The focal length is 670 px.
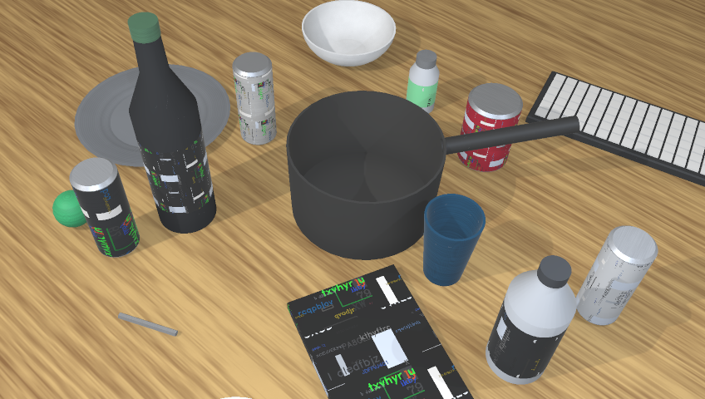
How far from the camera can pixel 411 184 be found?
3.111 ft

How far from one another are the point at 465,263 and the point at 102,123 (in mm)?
574

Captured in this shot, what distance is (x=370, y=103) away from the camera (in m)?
0.918

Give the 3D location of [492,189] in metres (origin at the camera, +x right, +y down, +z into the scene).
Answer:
(0.198, -0.015, 0.953)

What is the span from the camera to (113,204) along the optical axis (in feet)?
2.575

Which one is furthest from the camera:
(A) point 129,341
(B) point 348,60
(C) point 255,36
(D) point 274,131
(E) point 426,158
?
(C) point 255,36

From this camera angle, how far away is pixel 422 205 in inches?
32.43

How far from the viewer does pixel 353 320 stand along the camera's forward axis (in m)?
0.793

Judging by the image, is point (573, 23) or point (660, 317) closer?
point (660, 317)

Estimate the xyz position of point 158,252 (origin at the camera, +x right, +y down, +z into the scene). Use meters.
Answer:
(-0.248, 0.068, 0.862)

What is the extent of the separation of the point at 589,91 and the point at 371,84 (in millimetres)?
348

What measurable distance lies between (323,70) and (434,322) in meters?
0.494

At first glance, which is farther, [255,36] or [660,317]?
[255,36]

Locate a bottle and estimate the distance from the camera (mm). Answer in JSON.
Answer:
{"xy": [169, 134], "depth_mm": 750}

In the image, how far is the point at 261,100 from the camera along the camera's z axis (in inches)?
36.50

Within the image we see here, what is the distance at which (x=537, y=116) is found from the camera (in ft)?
3.394

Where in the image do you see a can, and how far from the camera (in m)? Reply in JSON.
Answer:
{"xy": [255, 97], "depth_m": 0.920}

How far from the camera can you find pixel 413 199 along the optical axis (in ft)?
2.608

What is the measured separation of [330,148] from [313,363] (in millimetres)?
329
